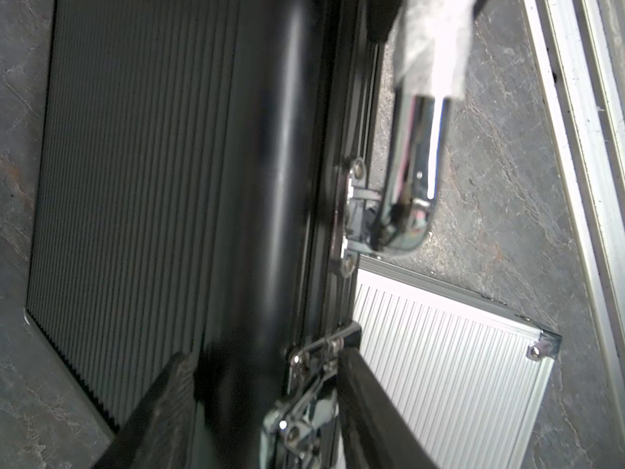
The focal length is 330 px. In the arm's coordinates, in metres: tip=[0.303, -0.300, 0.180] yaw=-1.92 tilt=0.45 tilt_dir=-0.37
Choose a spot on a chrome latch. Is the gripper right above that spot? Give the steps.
Chrome latch: pixel (301, 413)
Where the gripper would land: (266, 371)
Offset right in the image ≈ 0.009 m
Offset up in the image ≈ -0.005 m
Image right, in the arm's axes = (cos(yaw), sin(yaw)) = (cos(-1.92), sin(-1.92)) = (-0.342, -0.940)
Image up, in the arm's axes = (-sin(yaw), cos(yaw)) = (0.940, -0.342)
Move = offset right × image right + offset up × image up = 0.009 × (-0.342, -0.940) + (-0.005) × (0.940, -0.342) = (-0.008, -0.007) m
Goal = tip + move = (0.303, -0.300) + (-0.008, -0.007) = (0.295, -0.307) m
Distance to move = √((-0.008)² + (-0.007)²) = 0.011 m
Lined up (within 0.02 m)? 0.011 < 0.02, so yes
